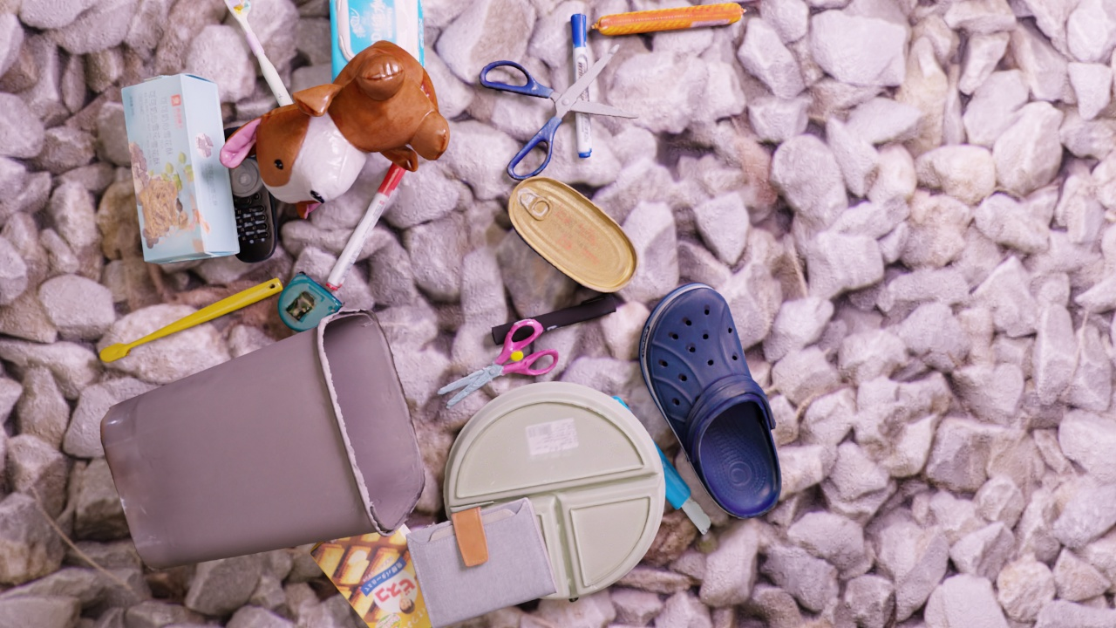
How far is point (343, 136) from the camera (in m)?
0.68
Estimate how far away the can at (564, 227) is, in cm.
81.5
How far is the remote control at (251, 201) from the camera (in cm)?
80.5
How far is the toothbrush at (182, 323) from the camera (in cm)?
81.0
